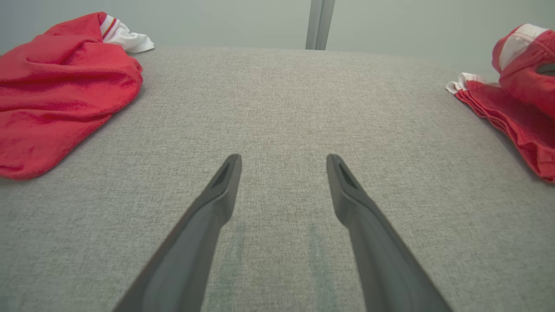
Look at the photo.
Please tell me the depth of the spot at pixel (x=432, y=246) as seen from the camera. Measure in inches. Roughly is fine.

That's 5 inches.

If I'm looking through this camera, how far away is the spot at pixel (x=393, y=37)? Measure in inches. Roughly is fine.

About 27 inches.

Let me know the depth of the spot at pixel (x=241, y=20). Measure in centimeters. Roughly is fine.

I'd estimate 61 centimeters.

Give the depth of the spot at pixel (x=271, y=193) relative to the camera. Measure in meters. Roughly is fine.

I'd say 0.15 meters.

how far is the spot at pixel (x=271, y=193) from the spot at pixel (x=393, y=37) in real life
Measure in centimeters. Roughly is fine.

Roughly 76 centimeters in a straight line.

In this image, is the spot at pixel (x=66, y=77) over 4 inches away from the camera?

Yep.

